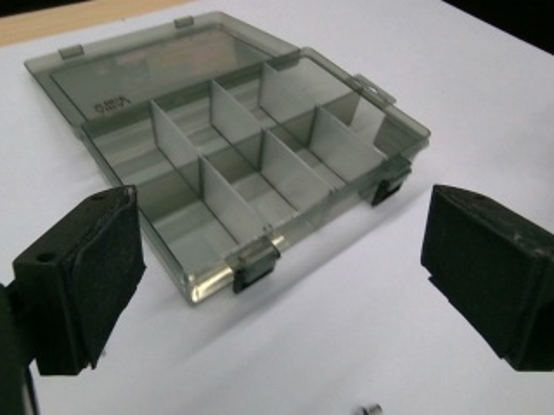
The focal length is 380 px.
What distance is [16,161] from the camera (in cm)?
25.4

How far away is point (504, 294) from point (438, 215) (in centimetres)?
2.5

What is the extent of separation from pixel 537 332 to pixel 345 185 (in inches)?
6.04

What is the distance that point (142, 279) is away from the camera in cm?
21.4

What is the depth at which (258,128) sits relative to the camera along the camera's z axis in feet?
0.82

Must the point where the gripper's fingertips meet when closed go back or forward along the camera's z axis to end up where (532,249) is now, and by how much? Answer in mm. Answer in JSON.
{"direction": "back", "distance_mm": 37}

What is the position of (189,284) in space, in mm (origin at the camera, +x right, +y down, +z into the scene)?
(-42, 37, 178)

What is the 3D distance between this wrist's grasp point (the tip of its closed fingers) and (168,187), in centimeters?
12.9

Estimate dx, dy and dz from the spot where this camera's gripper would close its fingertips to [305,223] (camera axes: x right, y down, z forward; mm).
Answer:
(17, 14, 114)

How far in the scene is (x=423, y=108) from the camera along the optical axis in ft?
1.16

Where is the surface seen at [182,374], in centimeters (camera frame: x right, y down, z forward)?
(-4.7, 8.4, 18.5)

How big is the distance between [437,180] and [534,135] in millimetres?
130

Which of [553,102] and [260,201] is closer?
[260,201]

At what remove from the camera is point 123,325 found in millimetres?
196

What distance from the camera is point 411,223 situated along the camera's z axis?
0.872 ft

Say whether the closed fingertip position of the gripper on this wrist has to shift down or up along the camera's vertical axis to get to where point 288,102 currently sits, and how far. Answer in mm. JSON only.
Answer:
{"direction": "up", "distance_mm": 76}

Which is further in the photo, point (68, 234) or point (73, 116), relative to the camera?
point (73, 116)

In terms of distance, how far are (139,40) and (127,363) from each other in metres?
0.30

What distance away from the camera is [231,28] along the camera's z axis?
1.241ft

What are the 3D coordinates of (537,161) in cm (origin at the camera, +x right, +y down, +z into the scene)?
(22.1, -3.9, 32.7)

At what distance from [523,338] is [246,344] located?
0.15 meters

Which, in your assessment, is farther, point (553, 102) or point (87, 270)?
point (553, 102)

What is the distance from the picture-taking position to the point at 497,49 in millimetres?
447

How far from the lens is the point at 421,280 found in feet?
0.78

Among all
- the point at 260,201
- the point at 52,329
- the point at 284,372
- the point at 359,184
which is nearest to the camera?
the point at 52,329

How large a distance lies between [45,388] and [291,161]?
0.581 ft

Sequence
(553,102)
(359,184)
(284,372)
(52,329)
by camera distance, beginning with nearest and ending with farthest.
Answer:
(52,329), (284,372), (359,184), (553,102)
